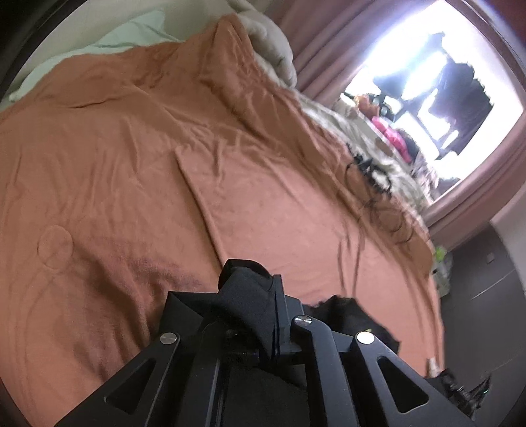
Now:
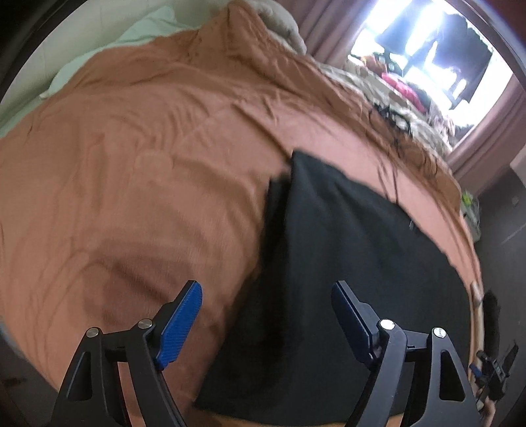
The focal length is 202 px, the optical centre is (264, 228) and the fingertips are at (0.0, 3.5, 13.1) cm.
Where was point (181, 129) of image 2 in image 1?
[94, 194]
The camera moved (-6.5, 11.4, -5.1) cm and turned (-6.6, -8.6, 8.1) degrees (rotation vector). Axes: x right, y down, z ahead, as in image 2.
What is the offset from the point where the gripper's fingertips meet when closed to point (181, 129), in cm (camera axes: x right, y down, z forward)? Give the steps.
Match in image 1: (94, 194)
Lens distortion: too large to triangulate
Depth ≈ 26.7 cm
Right of the camera ≈ -12.9 cm
Down from the camera ≈ -15.4 cm
From the fingertips = (right, down, depth) − fingertips = (-12.9, -15.4, 26.7) − (0.0, 3.5, 13.1) = (-12.9, -18.9, 13.6) cm
Between the fingers? no
